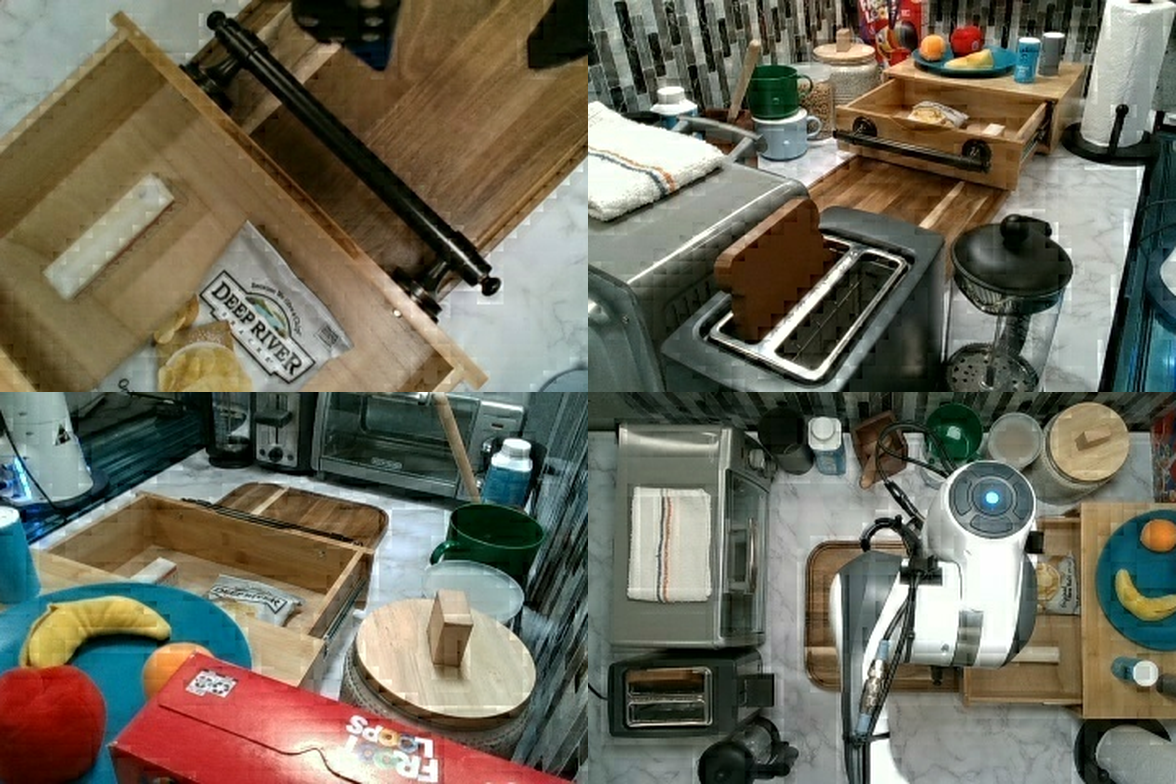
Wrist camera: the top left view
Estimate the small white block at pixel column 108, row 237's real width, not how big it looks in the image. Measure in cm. approx. 3.0 cm
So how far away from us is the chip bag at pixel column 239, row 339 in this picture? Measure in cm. approx. 38.6 cm
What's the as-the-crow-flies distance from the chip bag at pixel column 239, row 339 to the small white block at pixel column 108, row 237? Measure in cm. approx. 12.9 cm
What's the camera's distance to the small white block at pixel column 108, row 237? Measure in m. approx. 0.396 m
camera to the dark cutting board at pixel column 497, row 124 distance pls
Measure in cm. approx. 44.7 cm
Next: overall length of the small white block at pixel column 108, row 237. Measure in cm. approx. 11.3 cm
